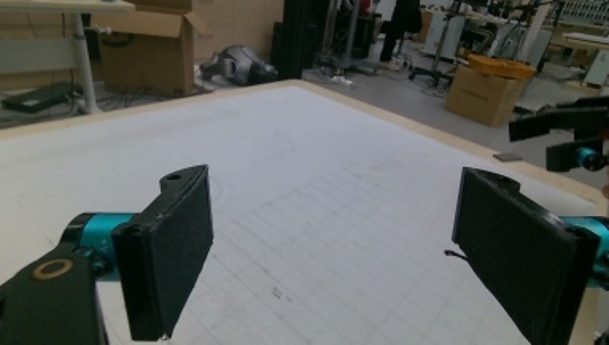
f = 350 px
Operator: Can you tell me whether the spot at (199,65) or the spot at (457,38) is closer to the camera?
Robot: the spot at (199,65)
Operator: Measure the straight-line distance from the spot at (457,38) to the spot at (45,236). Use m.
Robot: 4.55 metres
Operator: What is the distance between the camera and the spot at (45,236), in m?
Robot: 0.25 metres
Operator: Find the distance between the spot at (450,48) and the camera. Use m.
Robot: 4.10 metres
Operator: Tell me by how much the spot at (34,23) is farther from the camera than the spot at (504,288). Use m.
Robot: 1.55 metres
